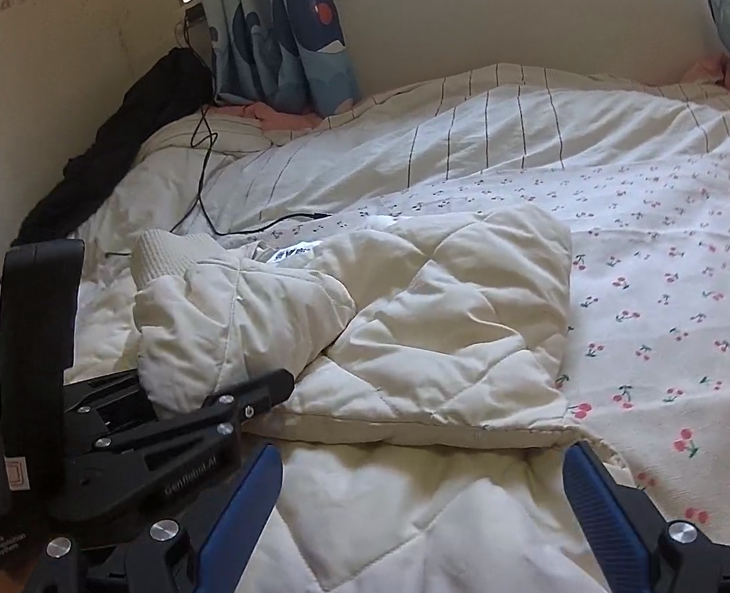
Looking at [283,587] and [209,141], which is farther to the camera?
[209,141]

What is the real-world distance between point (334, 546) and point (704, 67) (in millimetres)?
1144

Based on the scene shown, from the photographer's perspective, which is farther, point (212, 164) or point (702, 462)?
point (212, 164)

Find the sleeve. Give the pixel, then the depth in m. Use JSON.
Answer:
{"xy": [222, 323], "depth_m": 0.209}

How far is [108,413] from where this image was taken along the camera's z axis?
169mm

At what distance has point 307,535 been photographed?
0.540 feet

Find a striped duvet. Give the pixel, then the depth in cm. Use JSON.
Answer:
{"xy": [523, 130], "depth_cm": 53.7}

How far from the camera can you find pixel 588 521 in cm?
8.1

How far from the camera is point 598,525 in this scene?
75 millimetres

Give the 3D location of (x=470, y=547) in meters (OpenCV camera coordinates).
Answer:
(0.039, 0.099, 0.137)

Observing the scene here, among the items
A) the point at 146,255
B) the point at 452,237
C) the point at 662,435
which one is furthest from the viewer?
the point at 452,237

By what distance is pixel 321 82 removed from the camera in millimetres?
838

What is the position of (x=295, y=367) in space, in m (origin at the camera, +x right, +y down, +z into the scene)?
(-0.040, 0.040, 0.231)

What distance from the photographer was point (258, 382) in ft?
0.66

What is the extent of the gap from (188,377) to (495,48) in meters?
0.93

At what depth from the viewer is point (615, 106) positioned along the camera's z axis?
512 mm

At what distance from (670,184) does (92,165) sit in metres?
1.02

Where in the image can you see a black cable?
(201,180)

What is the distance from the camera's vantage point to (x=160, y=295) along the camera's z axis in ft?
0.67

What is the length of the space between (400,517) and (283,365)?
4.06 inches
